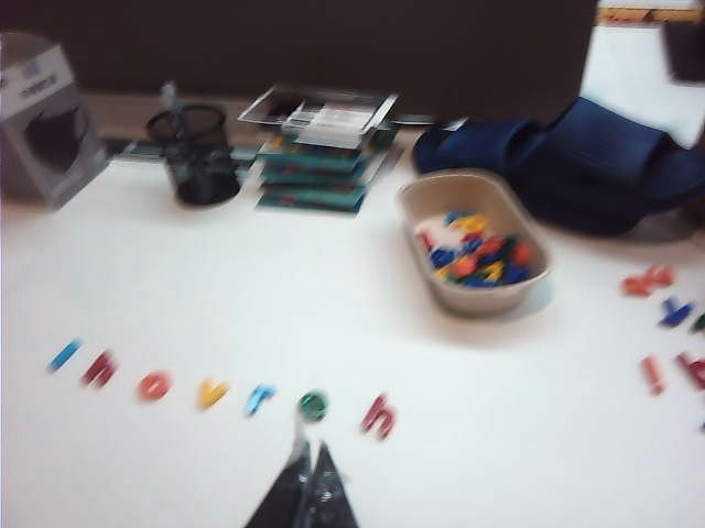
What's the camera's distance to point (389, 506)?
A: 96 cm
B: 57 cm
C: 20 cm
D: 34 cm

D

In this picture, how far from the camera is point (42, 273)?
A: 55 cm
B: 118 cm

A

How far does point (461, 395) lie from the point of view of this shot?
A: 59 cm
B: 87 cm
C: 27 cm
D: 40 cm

D

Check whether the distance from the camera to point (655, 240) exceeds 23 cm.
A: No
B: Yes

B

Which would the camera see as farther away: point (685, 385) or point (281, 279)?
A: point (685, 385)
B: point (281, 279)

B

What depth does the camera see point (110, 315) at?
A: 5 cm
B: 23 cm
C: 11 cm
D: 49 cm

D

